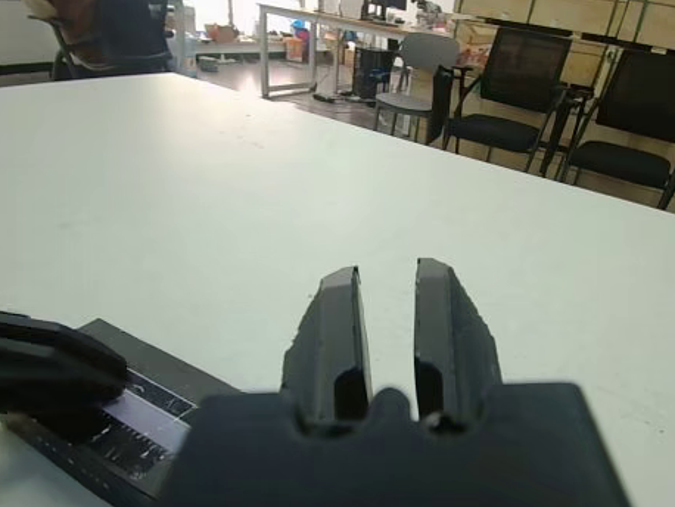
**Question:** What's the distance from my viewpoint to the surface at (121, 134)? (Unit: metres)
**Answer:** About 0.600m

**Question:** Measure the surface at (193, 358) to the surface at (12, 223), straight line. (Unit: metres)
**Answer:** About 0.223m

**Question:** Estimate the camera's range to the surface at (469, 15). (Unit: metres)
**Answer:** About 2.762m

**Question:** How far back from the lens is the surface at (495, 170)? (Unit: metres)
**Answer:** About 0.620m

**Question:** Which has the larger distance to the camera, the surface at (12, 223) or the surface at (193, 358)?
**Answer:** The surface at (12, 223)

